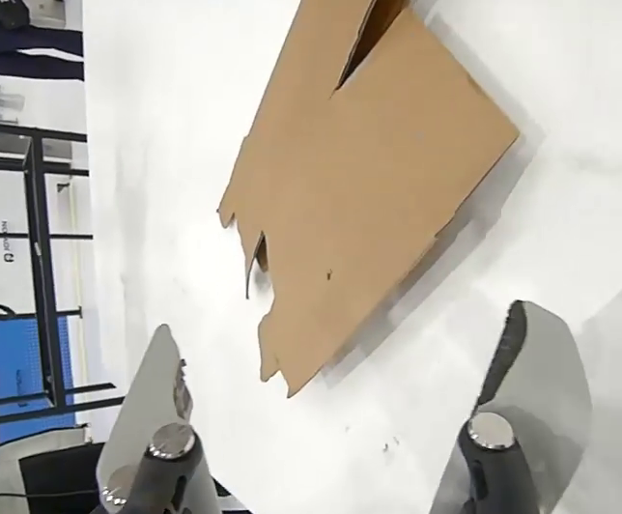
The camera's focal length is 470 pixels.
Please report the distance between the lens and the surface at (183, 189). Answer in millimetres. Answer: 405 mm
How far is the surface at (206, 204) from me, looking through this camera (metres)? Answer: 0.366 m
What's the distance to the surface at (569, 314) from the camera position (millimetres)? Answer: 127 mm
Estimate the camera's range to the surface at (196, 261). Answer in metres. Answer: 0.391 m
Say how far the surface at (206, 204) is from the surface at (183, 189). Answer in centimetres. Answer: 5.1 cm
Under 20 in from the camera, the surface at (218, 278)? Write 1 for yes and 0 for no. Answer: 1
